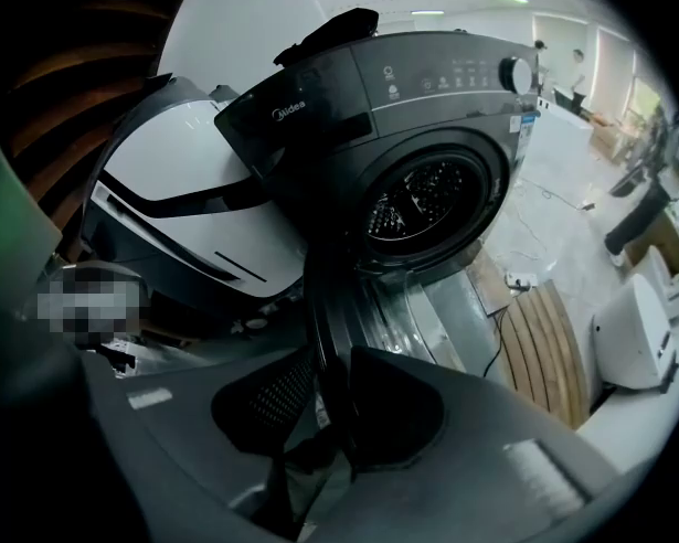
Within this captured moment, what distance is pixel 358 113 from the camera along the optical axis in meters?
0.172

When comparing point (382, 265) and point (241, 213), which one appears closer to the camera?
point (241, 213)

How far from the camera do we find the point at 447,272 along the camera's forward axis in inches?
28.34

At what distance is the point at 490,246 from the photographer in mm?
732

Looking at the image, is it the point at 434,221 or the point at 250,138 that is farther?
the point at 434,221

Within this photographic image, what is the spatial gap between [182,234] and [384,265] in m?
0.645

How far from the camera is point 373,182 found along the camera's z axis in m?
0.278

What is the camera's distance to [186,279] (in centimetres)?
49.5

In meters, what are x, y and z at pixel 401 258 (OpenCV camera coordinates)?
(0.211, -0.043, 0.550)

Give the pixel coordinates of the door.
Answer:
(328,287)

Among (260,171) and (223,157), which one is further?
(223,157)

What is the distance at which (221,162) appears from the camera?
341mm

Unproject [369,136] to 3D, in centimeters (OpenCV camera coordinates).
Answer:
(4.4, -19.8, 20.2)

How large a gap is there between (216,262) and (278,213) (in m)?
0.272

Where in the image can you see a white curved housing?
(173, 188)

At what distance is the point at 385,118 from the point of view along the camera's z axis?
0.178 meters

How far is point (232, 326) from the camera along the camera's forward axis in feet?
3.156

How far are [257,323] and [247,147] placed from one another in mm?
963

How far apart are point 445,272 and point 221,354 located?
153.4 centimetres
